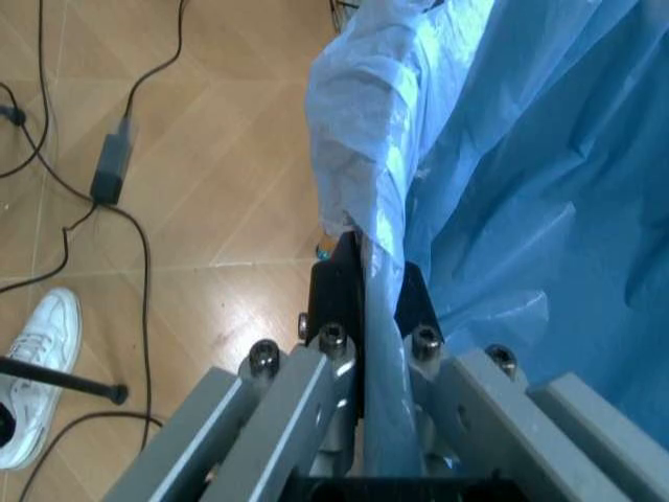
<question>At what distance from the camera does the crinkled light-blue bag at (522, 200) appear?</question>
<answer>about 0.209 metres</answer>
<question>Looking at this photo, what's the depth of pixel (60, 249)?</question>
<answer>about 0.794 metres</answer>
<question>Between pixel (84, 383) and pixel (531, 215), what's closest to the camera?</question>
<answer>pixel (531, 215)</answer>
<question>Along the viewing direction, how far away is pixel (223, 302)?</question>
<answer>about 0.818 metres</answer>
